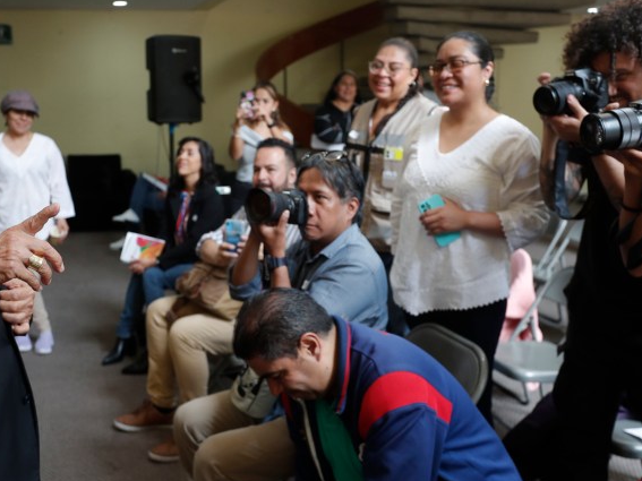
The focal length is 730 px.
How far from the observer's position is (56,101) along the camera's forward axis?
776 centimetres

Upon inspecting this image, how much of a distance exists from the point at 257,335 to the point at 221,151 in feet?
23.0

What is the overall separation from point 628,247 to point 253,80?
6972mm

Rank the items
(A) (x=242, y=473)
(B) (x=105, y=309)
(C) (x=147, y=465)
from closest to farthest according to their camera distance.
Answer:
(A) (x=242, y=473)
(C) (x=147, y=465)
(B) (x=105, y=309)

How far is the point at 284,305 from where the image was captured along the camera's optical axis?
1523mm

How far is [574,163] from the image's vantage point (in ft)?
7.26

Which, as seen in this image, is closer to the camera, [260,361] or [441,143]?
[260,361]

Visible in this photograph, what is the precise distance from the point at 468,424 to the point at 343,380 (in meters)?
0.30

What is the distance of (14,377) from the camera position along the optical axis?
4.15ft

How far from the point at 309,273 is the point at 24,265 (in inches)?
48.7

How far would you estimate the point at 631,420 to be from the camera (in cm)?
239

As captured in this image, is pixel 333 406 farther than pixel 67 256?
No

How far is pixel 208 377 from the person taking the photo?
2.84 meters

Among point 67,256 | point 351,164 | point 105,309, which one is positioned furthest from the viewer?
point 67,256

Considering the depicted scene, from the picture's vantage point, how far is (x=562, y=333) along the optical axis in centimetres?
414

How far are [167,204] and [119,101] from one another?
469cm

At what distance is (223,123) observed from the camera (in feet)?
27.3

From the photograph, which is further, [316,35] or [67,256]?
[316,35]

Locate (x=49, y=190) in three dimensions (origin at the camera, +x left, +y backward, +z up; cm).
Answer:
(149, -385, 27)

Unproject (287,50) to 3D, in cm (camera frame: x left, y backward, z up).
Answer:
(38, -786, 205)

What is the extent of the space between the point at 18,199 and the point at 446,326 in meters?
2.45

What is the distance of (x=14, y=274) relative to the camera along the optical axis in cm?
103

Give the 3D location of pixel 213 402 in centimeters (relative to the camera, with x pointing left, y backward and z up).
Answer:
(33, -222, -50)
